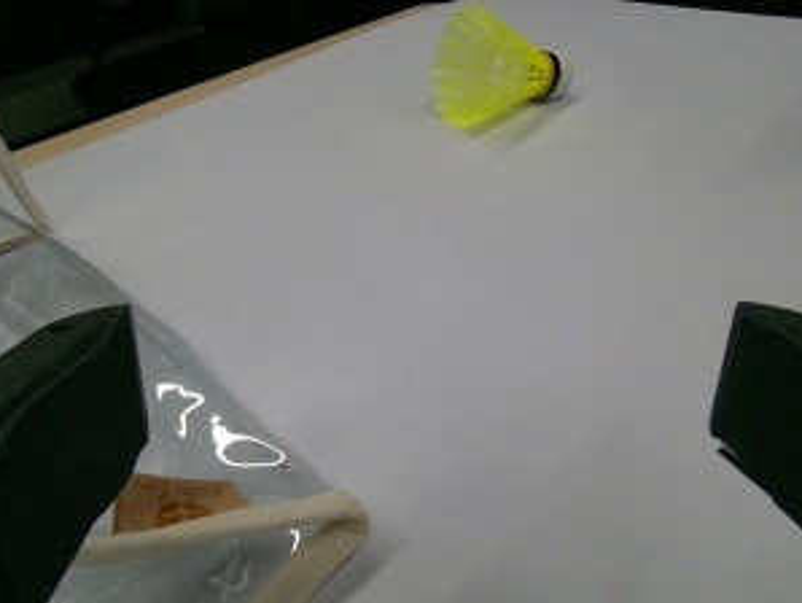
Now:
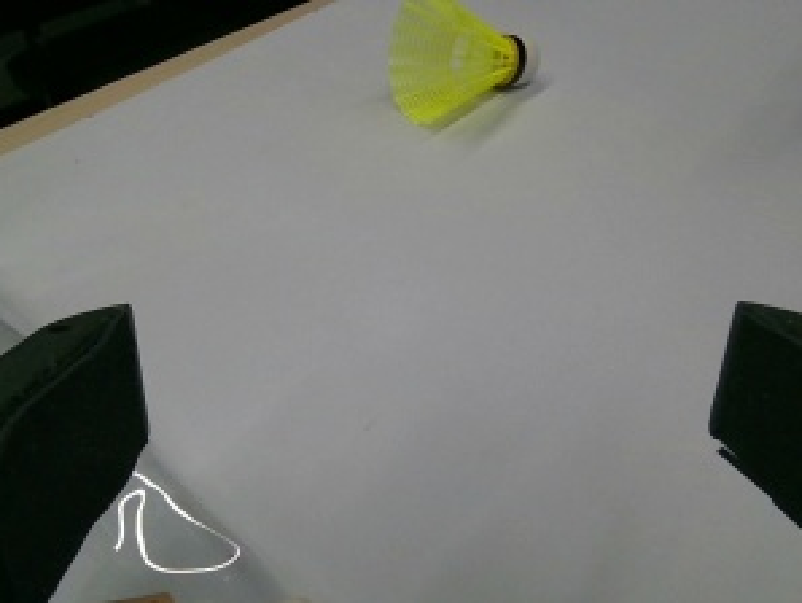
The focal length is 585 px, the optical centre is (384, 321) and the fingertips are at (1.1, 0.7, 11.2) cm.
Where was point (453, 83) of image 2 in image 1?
[492, 93]
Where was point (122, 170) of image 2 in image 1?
[186, 162]
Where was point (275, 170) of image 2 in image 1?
[325, 165]
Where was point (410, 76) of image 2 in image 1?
[452, 87]
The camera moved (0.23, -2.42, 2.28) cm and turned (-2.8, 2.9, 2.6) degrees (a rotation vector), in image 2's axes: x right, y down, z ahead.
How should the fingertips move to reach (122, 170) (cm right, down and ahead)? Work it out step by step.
Same point in image 1: (186, 162)
Lens distortion: small
With the camera's turn undone = (186, 162) rotated by (2.8, -2.9, -2.6) degrees = (141, 138)
Shift in y = 138 - 170 = -32 px
Pixels from centre = 138 - 321 = -183 px
Depth = (focal length · move down - pixels from centre · move ahead) / shift = (585 · (-2.42) - (-183) · 2.28) / (-32) = (-1415.7 - (-417.24)) / (-32) = -998.46 / (-32) = 31.2 cm
Right of the camera = (x - centre x) · depth / focal length = (122 - 384) · 31.2 / 585 = -14.0 cm
Down from the camera = (y - centre y) · depth / focal length = (170 - 321) · 31.2 / 585 = -8.1 cm
Offset = (right, down, depth) - fingertips = (-14.0, -8.1, 31.2) - (1.1, 0.7, 11.2) = (-15.1, -8.8, 20.0) cm
Would the fingertips close on that exact spot? no
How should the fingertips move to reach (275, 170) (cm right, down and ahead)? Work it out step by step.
Same point in image 1: (325, 165)
Lens distortion: small
With the camera's turn undone = (325, 165) rotated by (2.8, -2.9, -2.6) degrees = (286, 136)
Shift in y = 136 - 170 = -34 px
Pixels from centre = 136 - 321 = -185 px
Depth = (focal length · move down - pixels from centre · move ahead) / shift = (585 · (-2.42) - (-185) · 2.28) / (-34) = (-1415.7 - (-421.8)) / (-34) = -993.9 / (-34) = 29.2 cm
Right of the camera = (x - centre x) · depth / focal length = (275 - 384) · 29.2 / 585 = -5.4 cm
Down from the camera = (y - centre y) · depth / focal length = (170 - 321) · 29.2 / 585 = -7.5 cm
Offset = (right, down, depth) - fingertips = (-5.4, -7.5, 29.2) - (1.1, 0.7, 11.2) = (-6.5, -8.2, 18.0) cm
Would the fingertips close on that exact spot? no
